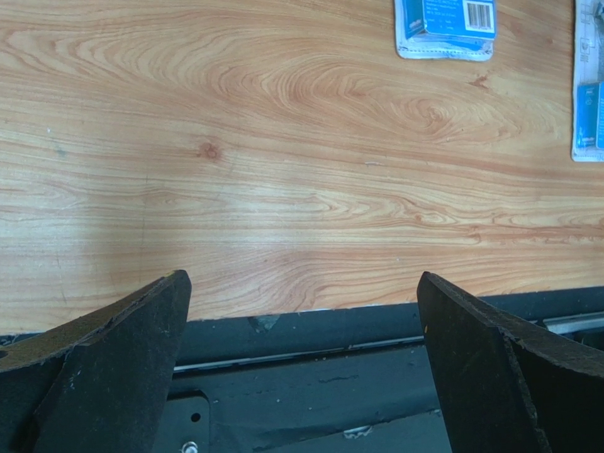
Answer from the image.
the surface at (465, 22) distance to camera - 33.5 centimeters
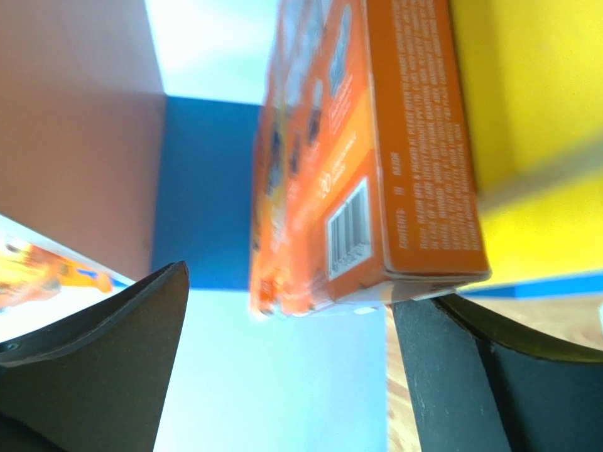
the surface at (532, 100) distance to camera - 8.0 centimeters
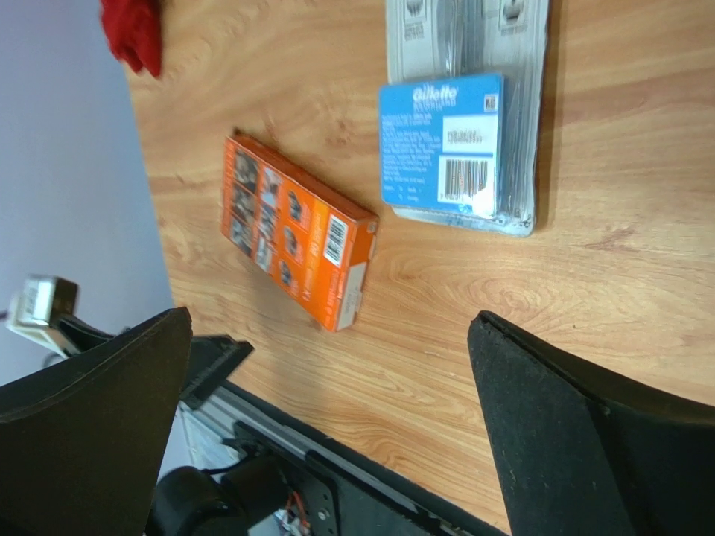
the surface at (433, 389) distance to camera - 34.3 centimeters
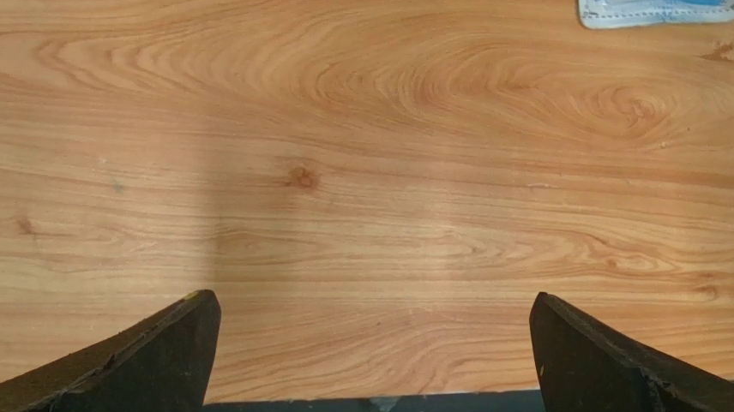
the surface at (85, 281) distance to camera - 26.5 centimeters
